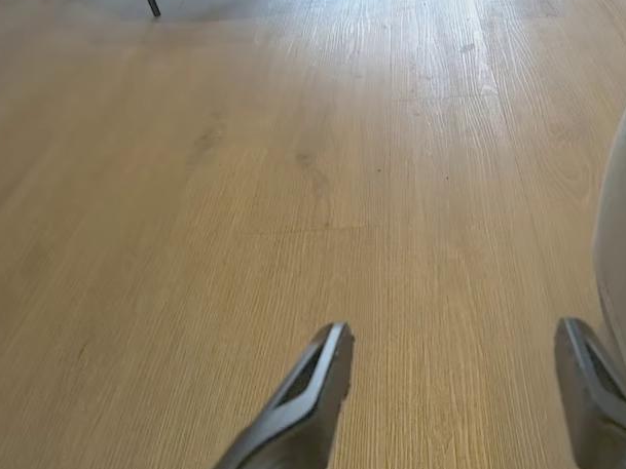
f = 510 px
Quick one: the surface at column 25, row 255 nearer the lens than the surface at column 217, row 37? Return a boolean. True
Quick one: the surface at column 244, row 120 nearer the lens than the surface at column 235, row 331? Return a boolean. False
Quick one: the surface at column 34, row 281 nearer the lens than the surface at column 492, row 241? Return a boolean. False
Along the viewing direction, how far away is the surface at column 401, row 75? 87.6cm.
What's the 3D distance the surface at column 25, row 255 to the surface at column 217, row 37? 59.3cm.
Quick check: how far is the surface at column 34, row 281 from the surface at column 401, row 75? 60.6cm.
